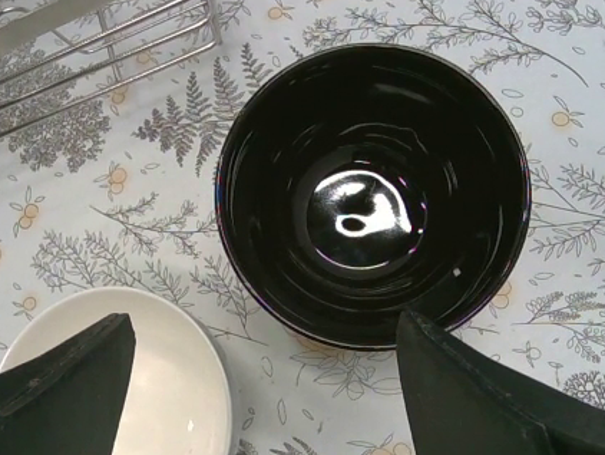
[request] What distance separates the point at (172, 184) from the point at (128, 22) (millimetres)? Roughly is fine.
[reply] 101
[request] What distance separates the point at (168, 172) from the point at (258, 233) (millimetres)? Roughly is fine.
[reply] 137
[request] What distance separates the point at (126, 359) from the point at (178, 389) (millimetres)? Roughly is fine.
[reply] 168
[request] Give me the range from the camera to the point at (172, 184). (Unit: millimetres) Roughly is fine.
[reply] 333
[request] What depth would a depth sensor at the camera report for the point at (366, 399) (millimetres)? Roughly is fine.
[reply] 287
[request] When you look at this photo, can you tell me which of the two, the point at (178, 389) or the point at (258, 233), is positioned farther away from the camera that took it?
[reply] point at (178, 389)
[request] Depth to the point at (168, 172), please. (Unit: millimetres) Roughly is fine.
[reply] 336
